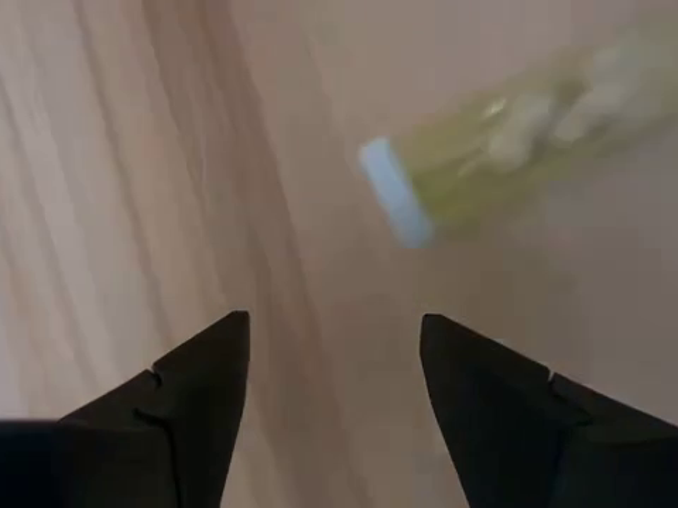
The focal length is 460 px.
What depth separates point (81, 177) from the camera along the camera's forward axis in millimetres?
147

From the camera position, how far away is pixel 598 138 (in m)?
0.11

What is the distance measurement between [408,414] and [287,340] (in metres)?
0.04

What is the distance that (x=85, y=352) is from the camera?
150 mm

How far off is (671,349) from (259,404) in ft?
0.35

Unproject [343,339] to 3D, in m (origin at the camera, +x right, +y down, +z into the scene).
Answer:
(0.001, 0.024, 0.128)

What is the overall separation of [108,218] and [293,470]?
9.9cm

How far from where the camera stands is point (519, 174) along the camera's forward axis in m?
0.12

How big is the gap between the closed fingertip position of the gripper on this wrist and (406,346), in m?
0.02

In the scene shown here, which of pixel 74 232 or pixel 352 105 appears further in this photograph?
pixel 74 232

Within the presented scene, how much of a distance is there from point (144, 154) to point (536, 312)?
0.12 m

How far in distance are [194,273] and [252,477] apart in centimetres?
6.5

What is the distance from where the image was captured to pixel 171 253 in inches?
5.51

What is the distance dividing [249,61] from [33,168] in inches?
3.46

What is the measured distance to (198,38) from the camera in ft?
0.44

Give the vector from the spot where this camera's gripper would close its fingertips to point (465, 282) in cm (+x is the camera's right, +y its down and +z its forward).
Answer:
(3.1, -1.3, 1.1)

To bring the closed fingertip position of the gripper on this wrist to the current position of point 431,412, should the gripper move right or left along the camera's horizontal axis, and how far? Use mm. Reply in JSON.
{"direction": "right", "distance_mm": 23}

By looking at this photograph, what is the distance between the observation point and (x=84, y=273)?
14.9 centimetres

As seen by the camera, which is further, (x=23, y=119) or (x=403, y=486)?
(x=23, y=119)

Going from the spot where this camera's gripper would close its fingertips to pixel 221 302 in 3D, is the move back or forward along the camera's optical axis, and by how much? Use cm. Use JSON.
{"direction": "forward", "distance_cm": 2.7}

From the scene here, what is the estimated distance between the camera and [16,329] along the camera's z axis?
0.515ft

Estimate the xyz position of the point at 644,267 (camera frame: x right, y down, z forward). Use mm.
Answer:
(71, 3, 111)

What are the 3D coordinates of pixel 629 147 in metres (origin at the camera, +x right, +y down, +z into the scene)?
(0.067, -0.025, 0.111)

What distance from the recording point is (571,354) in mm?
115
